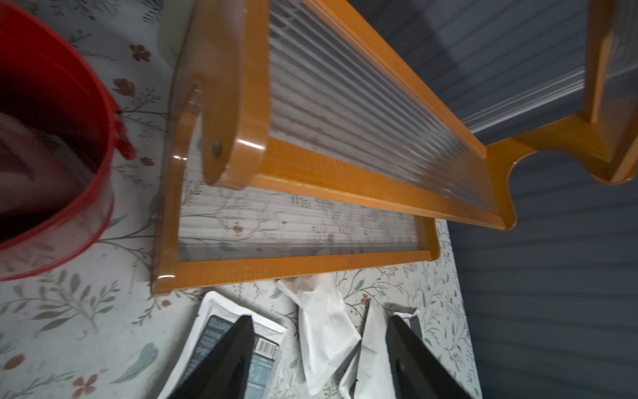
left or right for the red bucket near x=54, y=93 left
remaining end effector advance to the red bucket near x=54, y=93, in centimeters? 6.5 centimeters
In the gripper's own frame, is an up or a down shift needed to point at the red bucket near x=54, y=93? up
